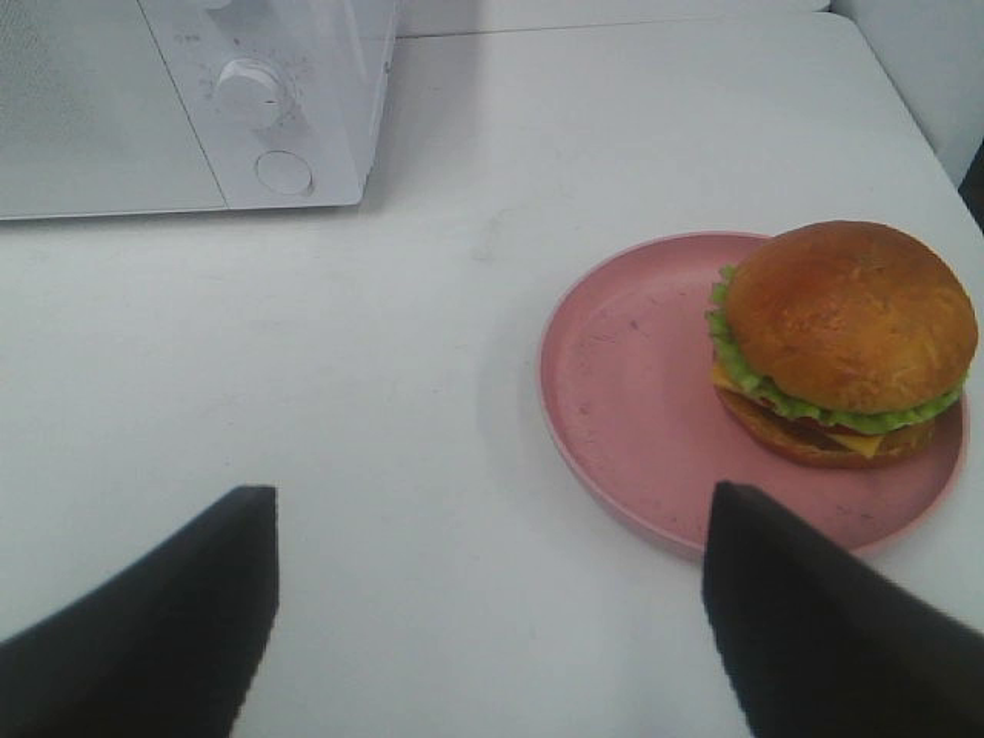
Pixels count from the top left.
Does the round button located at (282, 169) measure over 0.05 metres across?
(A) No (B) Yes

(A) No

With respect to the picture, does the round button head down or up to reach the pink plate located at (640, 426)?
(A) up (B) down

(B) down

Going by the photo, to move the pink plate located at (640, 426) to where the round button is, would you go right or left?
(A) left (B) right

(A) left

The round button stays put; if you carried the burger there, would you move it right or left across the image?
(A) left (B) right

(A) left

Using the round button as the origin, is the burger up or down along the image's vertical axis?
(A) up (B) down

(B) down

would the burger travel farther from the camera or closer to it on its way to the round button?
(A) closer (B) farther

(B) farther

